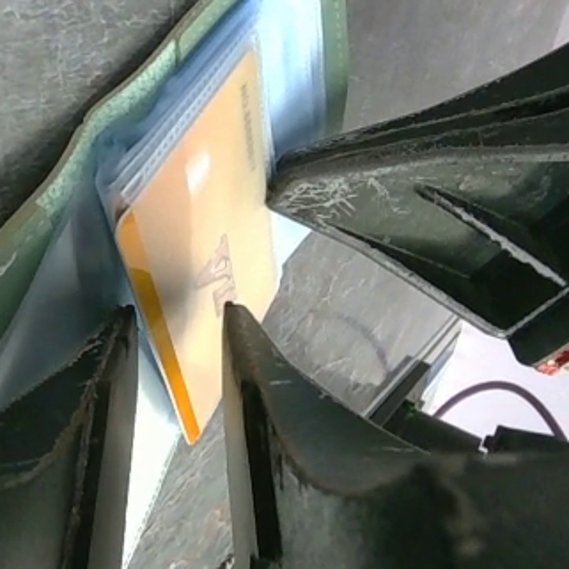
### What's the straight-line gap from fingertip to the tan-orange credit card near (194, 234), in cm?
About 2.0 cm.

